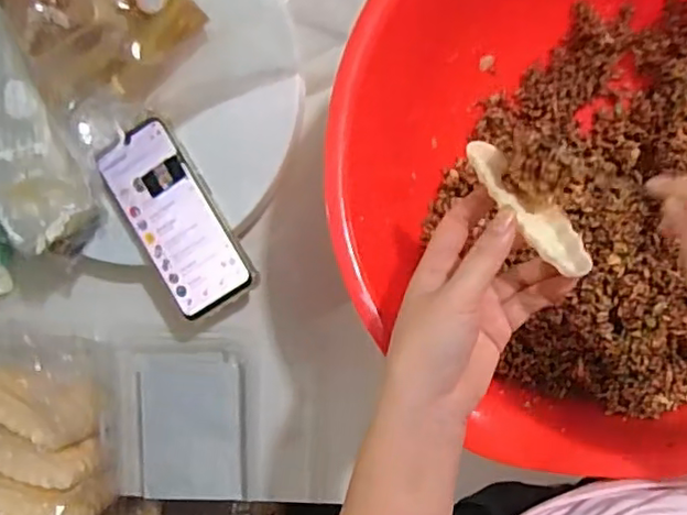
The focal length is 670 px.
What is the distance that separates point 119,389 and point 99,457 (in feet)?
0.24

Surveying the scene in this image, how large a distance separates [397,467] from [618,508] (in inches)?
5.70

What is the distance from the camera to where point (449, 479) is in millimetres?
367

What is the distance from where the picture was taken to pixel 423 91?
53.2 cm

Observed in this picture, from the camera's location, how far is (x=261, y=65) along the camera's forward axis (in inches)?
24.13

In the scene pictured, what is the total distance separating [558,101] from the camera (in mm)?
559

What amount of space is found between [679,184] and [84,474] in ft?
1.84

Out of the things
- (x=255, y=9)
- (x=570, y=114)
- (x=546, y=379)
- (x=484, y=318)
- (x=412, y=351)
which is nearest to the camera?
(x=412, y=351)

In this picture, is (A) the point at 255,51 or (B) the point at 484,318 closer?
(B) the point at 484,318

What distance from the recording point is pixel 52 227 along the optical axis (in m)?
0.60

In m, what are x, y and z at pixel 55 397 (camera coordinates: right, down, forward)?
(-0.256, 0.133, 0.649)

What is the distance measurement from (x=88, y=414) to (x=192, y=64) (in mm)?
328

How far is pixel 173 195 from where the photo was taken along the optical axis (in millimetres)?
633

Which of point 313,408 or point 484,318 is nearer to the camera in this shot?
point 484,318

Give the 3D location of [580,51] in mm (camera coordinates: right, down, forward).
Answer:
(194, -163, 548)

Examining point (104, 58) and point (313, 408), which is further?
point (313, 408)

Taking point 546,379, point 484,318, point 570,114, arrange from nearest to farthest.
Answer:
point 484,318 < point 546,379 < point 570,114

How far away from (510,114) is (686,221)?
11.67 inches

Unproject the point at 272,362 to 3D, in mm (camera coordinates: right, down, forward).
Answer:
(-63, 104, 651)

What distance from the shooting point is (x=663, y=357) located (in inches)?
17.92

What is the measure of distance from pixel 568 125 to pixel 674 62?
0.09 meters

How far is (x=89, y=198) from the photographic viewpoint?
2.013 feet

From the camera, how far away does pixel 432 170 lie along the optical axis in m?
0.56
